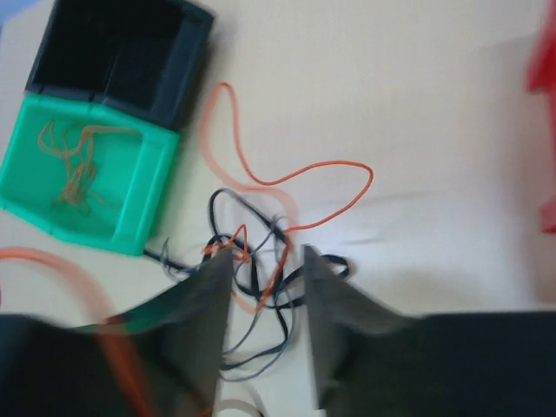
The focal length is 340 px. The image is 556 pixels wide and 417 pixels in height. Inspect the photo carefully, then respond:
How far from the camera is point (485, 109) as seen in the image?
0.22 meters

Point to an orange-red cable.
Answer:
[296, 178]

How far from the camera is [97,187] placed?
40.3 cm

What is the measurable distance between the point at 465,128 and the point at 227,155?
0.20 metres

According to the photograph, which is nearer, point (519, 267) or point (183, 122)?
point (519, 267)

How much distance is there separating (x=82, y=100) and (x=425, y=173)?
30.1cm

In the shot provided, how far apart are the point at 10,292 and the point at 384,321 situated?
0.57 meters

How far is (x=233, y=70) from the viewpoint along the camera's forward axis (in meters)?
0.34

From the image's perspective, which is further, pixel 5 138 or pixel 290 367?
pixel 5 138

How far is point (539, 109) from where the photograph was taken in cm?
20.8

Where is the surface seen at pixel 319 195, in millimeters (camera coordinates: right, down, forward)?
(31, -13, 271)

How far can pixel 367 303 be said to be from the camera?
0.09 meters

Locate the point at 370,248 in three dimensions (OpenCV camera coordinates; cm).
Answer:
(6.5, 2.7, 24.6)

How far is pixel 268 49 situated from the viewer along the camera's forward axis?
1.042ft

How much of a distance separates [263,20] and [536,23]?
0.718 ft

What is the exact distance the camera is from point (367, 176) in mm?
255

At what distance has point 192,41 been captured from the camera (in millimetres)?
312

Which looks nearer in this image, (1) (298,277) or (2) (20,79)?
(1) (298,277)
